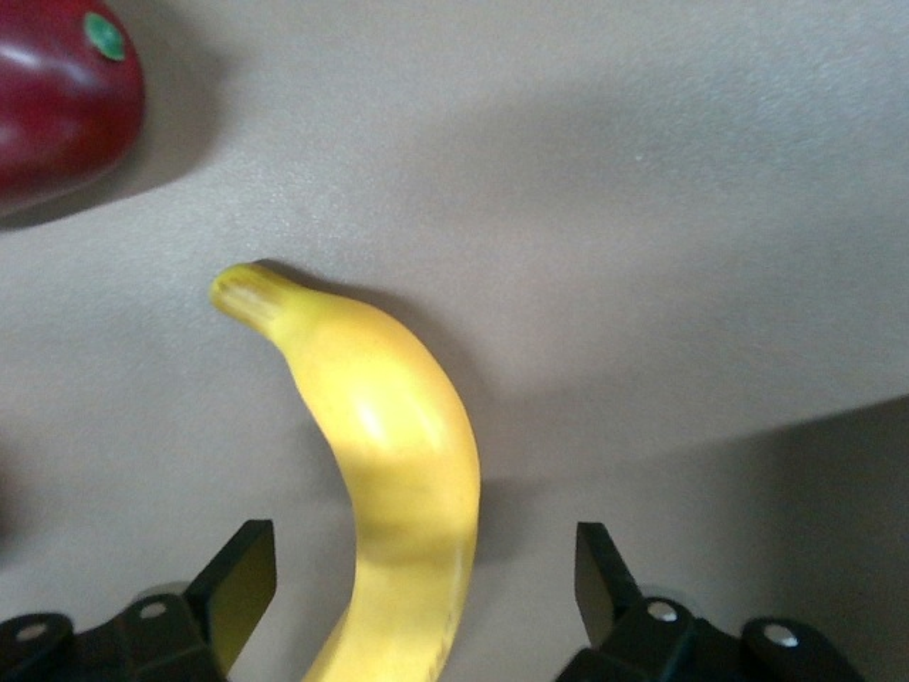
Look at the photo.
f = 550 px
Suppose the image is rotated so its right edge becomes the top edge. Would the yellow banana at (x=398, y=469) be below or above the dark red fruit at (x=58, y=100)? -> above
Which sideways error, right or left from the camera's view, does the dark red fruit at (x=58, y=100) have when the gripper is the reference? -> left
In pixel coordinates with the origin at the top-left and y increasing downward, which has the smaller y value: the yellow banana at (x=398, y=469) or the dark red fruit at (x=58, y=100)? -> the dark red fruit
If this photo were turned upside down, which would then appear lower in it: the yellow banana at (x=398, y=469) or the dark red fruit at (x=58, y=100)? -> the dark red fruit
